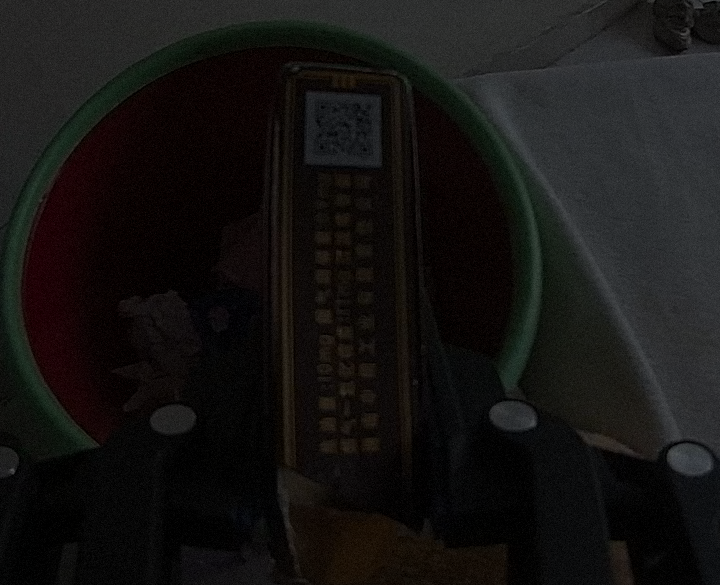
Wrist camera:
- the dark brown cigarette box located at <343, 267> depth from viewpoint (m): 0.08
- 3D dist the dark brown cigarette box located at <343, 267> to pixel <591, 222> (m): 0.24
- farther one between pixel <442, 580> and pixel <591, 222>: pixel <591, 222>
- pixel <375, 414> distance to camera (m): 0.08
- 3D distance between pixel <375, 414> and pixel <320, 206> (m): 0.03
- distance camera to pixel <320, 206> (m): 0.09
